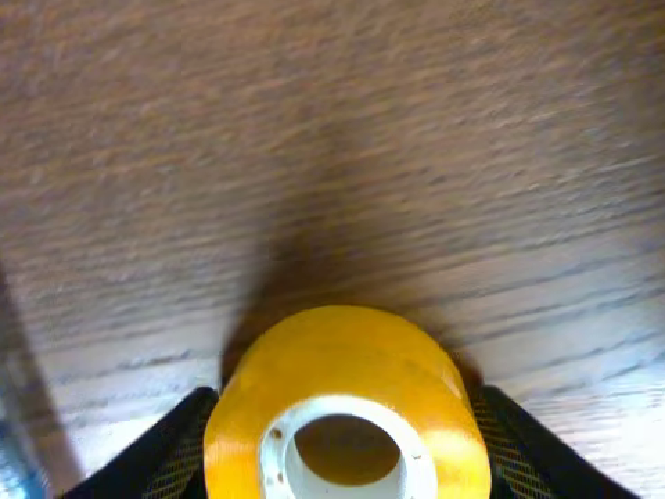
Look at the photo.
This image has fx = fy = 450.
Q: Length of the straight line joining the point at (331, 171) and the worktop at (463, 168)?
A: 1.0 inches.
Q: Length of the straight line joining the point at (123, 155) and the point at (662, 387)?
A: 4.8 inches.
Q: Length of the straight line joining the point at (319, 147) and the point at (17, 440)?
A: 3.8 inches.
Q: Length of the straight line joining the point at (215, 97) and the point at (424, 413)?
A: 2.7 inches.
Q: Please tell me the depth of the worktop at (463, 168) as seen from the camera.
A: 3.3 inches.
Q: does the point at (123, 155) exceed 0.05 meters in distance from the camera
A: Yes.
